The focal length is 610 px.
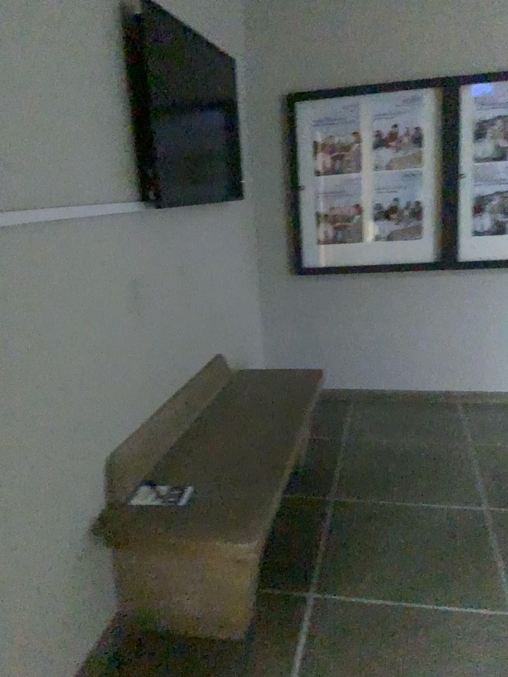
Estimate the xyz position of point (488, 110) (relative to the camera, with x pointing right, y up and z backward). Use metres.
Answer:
(1.37, 1.34, -3.54)

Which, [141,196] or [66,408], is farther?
[141,196]

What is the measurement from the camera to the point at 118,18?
7.18ft

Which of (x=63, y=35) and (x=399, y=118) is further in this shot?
(x=399, y=118)

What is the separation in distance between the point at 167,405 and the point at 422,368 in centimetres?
201

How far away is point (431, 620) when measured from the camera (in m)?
2.06

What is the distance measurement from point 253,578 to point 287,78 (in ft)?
9.54

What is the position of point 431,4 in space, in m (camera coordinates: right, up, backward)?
(1.02, 1.93, -3.48)

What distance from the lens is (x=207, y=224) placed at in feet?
10.6

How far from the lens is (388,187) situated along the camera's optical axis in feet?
12.4

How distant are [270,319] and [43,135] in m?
2.57

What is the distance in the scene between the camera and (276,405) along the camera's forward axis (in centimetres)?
285

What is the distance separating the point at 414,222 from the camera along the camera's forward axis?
3.79 meters

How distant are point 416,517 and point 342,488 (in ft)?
1.34

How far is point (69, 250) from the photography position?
187 cm

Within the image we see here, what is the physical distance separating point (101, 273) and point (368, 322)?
7.64ft

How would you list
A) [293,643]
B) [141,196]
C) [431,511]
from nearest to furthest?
[293,643], [141,196], [431,511]

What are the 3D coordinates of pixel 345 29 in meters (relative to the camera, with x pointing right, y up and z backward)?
(0.54, 1.84, -3.61)

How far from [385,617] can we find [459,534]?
62 cm

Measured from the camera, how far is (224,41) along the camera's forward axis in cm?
349

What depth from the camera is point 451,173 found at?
3651 millimetres

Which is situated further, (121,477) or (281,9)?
(281,9)

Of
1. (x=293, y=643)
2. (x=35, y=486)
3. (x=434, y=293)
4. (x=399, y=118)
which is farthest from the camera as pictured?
(x=434, y=293)
